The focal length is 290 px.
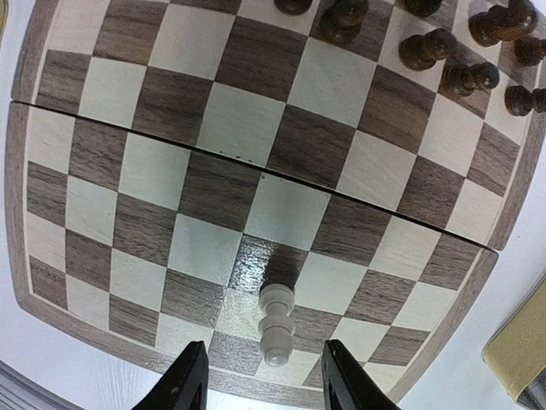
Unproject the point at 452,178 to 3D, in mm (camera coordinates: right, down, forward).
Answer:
(87, -13, 119)

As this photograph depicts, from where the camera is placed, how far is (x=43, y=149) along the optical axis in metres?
0.12

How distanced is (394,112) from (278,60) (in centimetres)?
5.3

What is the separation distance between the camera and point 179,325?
145 millimetres

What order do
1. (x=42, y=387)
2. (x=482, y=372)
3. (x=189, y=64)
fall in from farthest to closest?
(x=42, y=387), (x=482, y=372), (x=189, y=64)

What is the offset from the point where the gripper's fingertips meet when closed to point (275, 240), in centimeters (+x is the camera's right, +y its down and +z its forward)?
(0.4, -3.7, 3.6)

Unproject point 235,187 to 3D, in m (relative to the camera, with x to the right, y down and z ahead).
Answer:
(-0.013, -0.007, 0.122)

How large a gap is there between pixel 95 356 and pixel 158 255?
0.472 ft

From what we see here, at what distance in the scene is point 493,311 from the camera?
172 millimetres

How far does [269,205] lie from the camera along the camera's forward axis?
124 mm

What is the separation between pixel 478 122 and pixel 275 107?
97 millimetres

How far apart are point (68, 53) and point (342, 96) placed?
5.06 inches

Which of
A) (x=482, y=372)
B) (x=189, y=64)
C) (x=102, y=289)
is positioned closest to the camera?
(x=189, y=64)

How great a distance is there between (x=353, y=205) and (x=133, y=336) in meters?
0.14

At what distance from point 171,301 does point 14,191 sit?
112 mm

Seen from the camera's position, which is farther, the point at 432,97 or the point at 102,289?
the point at 102,289

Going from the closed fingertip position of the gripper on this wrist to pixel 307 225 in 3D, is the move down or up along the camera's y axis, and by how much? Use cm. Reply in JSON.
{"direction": "up", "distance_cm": 4.3}

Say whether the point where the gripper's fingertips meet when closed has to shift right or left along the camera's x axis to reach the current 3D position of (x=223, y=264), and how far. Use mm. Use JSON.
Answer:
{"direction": "left", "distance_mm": 19}

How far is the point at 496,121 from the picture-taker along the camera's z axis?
11.0cm

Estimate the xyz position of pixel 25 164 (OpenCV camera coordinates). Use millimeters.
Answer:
(-131, -22, 121)

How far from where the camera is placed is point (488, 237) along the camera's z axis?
0.13m

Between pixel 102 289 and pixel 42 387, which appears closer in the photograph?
pixel 102 289

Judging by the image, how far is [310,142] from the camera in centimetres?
11.6

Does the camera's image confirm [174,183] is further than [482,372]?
No

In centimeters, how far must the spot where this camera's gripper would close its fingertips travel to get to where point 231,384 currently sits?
9.1

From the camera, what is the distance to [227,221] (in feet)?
0.42

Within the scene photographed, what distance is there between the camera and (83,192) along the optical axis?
0.12 meters
